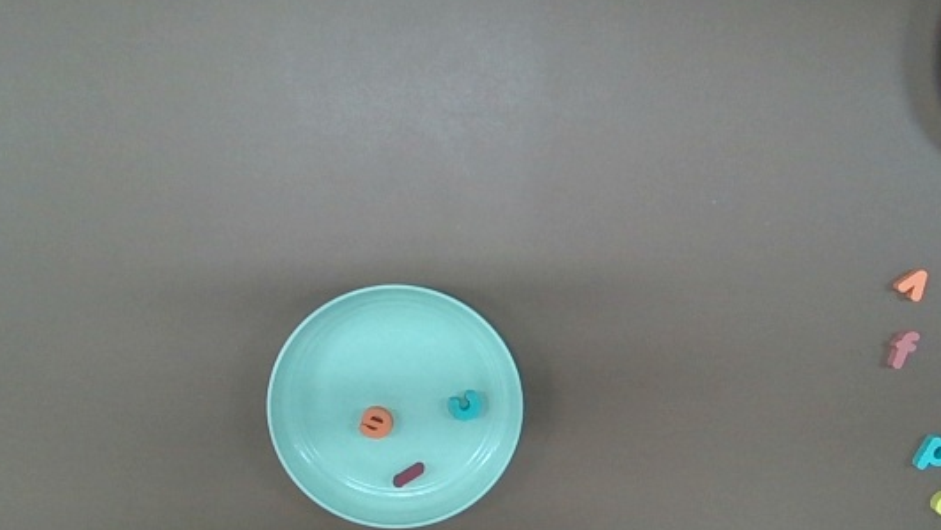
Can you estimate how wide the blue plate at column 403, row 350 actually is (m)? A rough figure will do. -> 0.20 m
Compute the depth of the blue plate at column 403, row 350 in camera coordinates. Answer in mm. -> 544 mm
